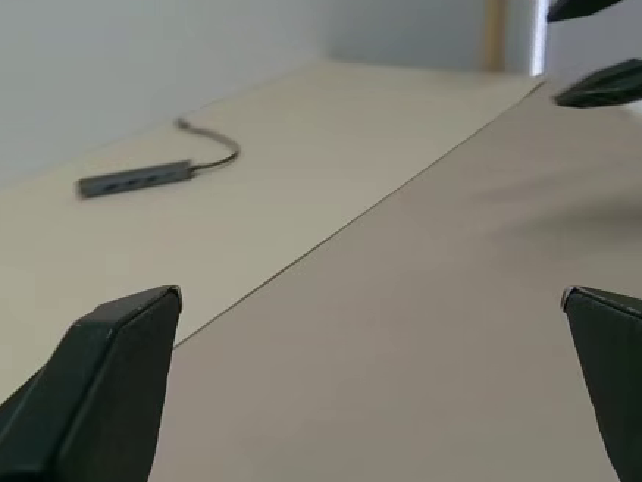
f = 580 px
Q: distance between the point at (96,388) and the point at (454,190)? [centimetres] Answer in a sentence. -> The distance of the point at (96,388) from the point at (454,190) is about 46.9 cm.
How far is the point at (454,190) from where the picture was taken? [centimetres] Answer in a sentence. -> Relative to the camera, the point at (454,190) sits at a depth of 50.9 cm.
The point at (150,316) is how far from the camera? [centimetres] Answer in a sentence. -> Looking through the camera, the point at (150,316) is about 8.6 cm away.
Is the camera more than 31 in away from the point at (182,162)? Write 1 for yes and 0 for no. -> 0
